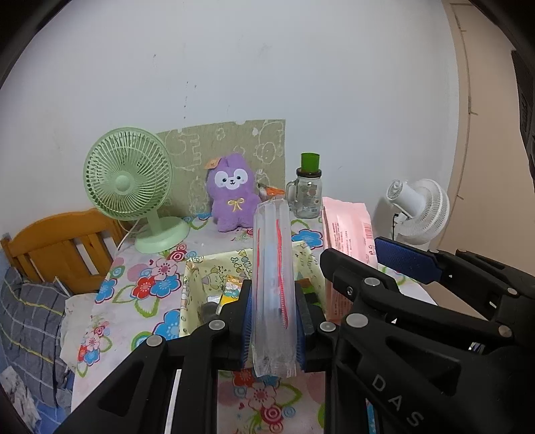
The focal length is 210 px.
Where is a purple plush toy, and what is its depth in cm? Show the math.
Position in the image: (231, 183)
Endpoints: (211, 197), (253, 188)
Size in the image = √((253 - 211)² + (197 - 188)²) = 43 px
True size ≈ 11.8 cm
Depth = focal length × true size / size in the image = 210 × 11.8 / 43 = 57.6 cm
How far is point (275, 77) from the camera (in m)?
0.49
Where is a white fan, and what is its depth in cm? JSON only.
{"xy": [422, 201], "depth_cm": 63.9}
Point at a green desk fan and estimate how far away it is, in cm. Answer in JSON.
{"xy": [127, 168], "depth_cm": 31.9}
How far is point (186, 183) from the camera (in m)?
0.59
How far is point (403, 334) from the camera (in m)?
0.05
